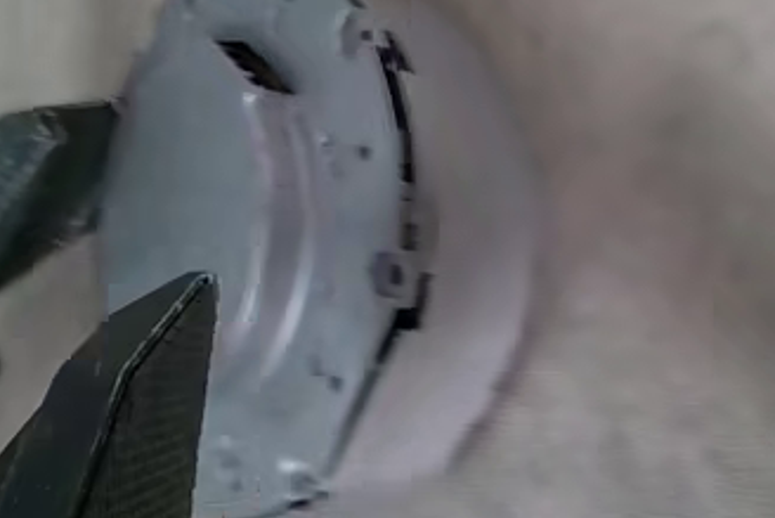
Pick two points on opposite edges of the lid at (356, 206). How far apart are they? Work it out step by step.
Real span ~ 7.1 cm
Edges: (101, 271), (527, 163)
Span in the image = sqrt((527 - 101)**2 + (271 - 163)**2) = 439 px
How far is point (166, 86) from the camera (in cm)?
14.6
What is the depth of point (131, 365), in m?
0.080
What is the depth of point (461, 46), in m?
0.148
